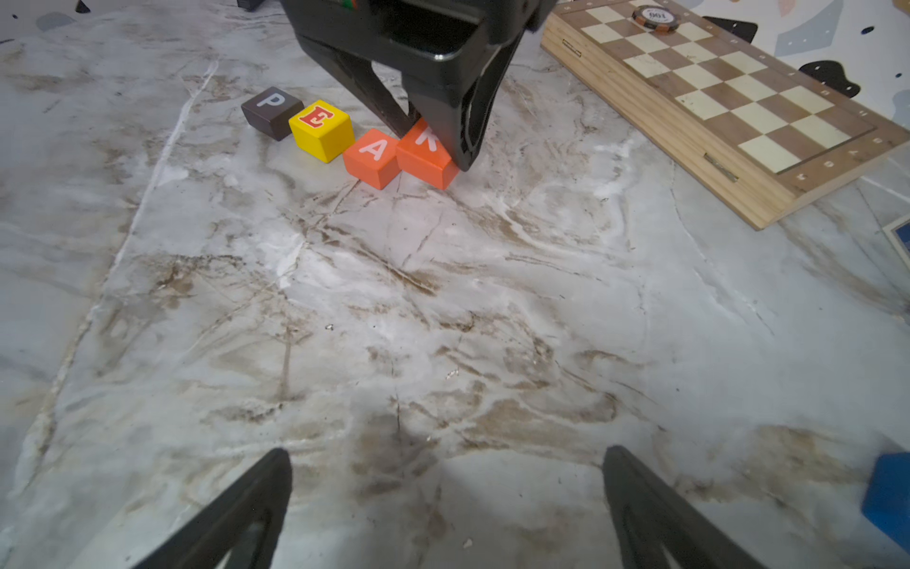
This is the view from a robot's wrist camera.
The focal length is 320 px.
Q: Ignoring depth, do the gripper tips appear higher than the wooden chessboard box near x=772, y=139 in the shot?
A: No
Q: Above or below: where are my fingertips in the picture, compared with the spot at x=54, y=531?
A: Above
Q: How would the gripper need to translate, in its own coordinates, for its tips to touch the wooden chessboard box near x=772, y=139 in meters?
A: Right by 0.201 m, up by 0.074 m, forward by 0.155 m
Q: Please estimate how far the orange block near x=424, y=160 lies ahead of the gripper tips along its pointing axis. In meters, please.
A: About 0.109 m
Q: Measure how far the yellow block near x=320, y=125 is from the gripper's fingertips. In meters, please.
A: About 0.202 m
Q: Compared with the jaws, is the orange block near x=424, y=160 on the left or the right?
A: Left
